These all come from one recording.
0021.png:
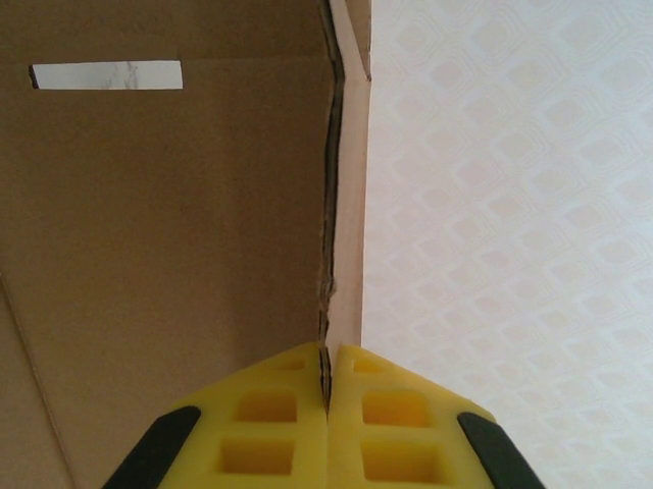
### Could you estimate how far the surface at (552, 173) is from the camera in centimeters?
37.8 cm

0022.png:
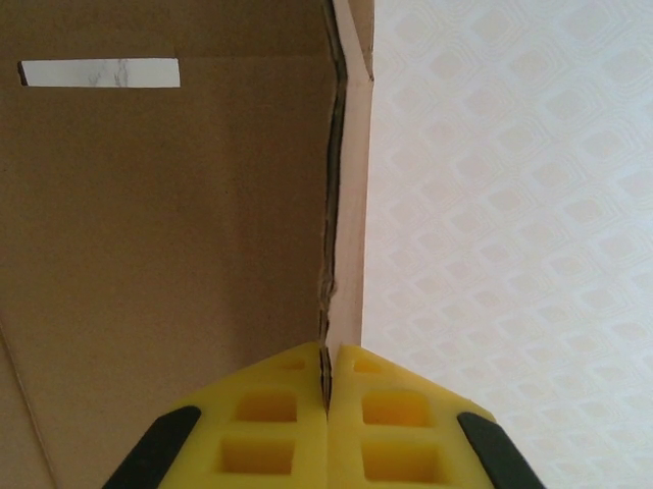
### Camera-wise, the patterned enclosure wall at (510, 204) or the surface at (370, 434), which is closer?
the surface at (370, 434)

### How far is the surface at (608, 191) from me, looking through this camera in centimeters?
36.2 cm

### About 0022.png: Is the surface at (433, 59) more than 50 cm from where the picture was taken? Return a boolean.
false

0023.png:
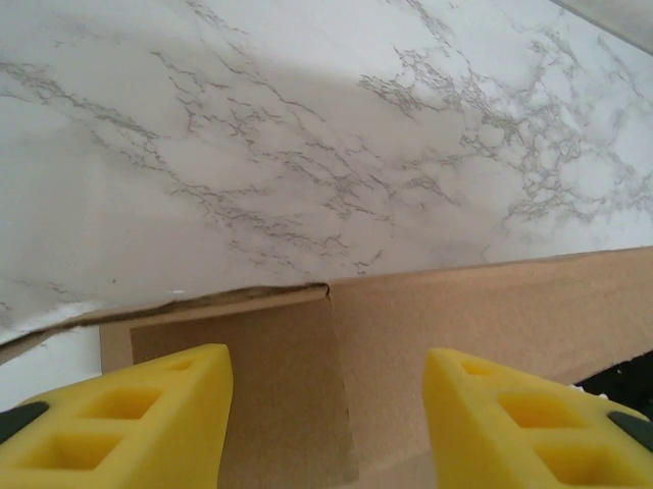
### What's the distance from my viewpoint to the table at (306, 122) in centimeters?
29.5 cm

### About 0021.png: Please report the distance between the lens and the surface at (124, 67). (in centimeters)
20.4 cm

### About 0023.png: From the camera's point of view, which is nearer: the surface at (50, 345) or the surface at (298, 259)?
the surface at (50, 345)

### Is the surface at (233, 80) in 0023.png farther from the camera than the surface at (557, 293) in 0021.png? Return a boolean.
false

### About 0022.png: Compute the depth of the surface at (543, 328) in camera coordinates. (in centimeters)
45.7 cm

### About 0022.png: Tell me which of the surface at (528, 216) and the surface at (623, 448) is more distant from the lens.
the surface at (623, 448)

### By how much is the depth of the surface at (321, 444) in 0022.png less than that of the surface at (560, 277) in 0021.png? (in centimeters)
36.3 cm

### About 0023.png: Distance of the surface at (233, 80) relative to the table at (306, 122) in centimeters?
5.9 cm

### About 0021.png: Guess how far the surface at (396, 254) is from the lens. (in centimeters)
49.8 cm

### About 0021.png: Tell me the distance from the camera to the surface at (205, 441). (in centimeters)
5.7 cm

